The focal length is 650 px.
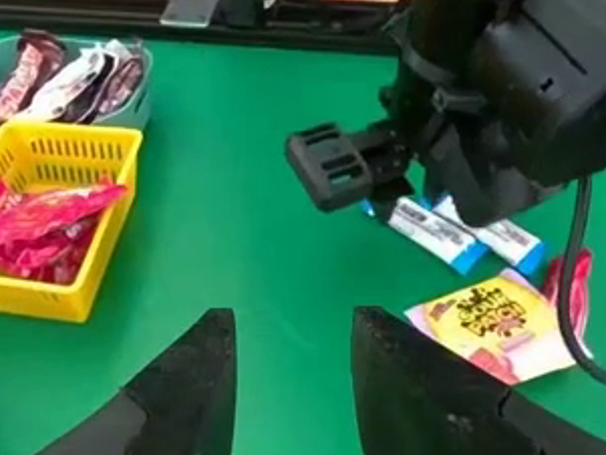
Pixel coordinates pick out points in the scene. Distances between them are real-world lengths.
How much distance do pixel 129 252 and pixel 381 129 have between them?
201 mm

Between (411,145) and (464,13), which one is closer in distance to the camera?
(464,13)

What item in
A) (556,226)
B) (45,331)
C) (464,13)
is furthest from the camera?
(556,226)

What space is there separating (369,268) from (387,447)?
0.383 metres

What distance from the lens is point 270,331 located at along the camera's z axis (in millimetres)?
431

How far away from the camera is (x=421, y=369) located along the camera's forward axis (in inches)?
3.22

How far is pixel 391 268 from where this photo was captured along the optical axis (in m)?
0.471

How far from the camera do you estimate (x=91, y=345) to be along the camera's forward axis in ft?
1.360

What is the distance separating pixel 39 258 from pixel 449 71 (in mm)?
271

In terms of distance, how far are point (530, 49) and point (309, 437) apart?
23.8cm

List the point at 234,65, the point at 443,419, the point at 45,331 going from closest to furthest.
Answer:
the point at 443,419 < the point at 45,331 < the point at 234,65

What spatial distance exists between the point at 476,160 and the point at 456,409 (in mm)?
306

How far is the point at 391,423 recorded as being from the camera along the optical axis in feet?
0.282

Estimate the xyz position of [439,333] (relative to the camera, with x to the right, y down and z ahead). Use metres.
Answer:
(0.084, 0.067, 0.427)

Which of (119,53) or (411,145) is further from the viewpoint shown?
(119,53)

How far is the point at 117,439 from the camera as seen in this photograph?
0.061m

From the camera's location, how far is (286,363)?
0.415 metres

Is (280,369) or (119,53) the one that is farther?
(119,53)

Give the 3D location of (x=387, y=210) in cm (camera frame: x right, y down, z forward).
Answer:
(5.6, -1.2, 46.0)

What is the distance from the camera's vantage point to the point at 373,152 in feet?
1.299

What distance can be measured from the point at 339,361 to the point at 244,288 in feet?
0.272

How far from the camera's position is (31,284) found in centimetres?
37.9

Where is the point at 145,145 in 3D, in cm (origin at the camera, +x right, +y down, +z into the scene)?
(-13.6, -7.0, 54.9)
